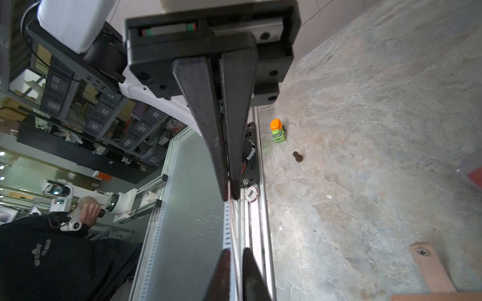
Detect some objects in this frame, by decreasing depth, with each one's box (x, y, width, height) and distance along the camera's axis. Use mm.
- white poker chip: [245, 186, 13, 17], 433 mm
- green orange toy car: [271, 118, 15, 24], 429 mm

